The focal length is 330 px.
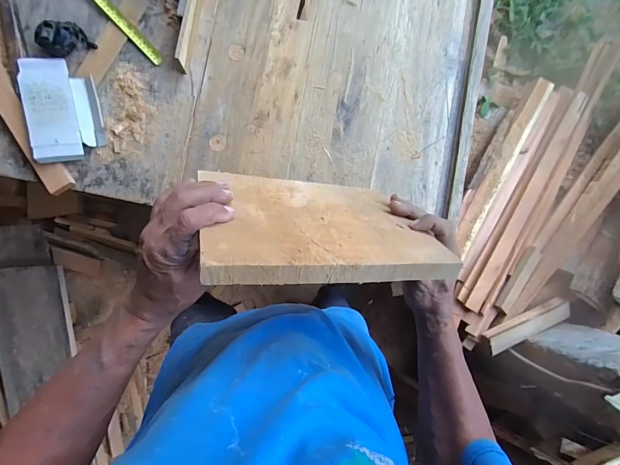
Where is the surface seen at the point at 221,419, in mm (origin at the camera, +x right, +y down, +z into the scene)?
(-69, 147, 256)

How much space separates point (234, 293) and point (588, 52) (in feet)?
5.14

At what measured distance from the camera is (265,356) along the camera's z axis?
34.4cm

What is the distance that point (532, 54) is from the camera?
3.816 ft

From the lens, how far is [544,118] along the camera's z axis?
99.4 centimetres

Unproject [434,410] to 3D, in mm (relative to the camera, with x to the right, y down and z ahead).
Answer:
(151, 218, 399)

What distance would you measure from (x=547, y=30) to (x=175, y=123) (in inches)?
57.07

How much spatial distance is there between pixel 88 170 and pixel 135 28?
12.37 inches

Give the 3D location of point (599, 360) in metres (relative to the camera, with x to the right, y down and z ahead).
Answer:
(0.607, 0.268, 0.685)

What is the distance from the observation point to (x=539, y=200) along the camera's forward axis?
945mm

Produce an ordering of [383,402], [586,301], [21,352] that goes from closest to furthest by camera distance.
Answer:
[383,402] < [586,301] < [21,352]

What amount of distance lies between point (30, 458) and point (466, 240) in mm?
931

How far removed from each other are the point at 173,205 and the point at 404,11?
2.424 ft

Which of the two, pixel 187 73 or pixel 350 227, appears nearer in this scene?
pixel 350 227

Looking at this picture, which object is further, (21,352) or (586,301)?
(21,352)

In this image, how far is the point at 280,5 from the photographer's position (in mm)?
723

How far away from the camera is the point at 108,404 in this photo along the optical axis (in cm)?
31.5

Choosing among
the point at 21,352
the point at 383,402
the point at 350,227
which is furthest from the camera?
the point at 21,352

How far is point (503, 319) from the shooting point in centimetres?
89.9

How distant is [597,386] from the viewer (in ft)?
2.13

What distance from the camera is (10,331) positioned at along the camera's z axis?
1085 mm

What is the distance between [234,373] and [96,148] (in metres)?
0.59

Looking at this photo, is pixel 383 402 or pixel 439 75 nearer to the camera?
pixel 383 402
